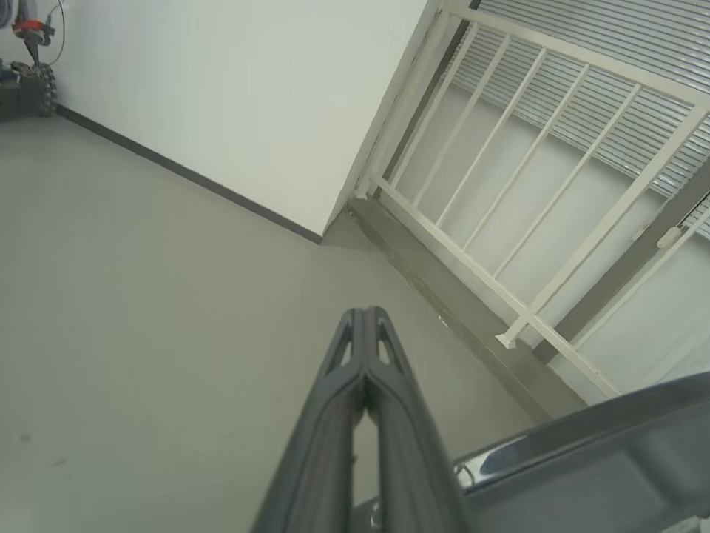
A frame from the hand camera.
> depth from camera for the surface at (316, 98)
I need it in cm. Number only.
118.1
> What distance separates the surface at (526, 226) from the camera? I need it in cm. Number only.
119.8
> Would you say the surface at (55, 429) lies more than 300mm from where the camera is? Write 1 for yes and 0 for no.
1
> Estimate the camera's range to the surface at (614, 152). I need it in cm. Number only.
101.9
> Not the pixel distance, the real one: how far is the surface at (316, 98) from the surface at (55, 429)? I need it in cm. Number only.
107.5
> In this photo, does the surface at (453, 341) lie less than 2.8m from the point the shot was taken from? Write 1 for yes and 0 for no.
1
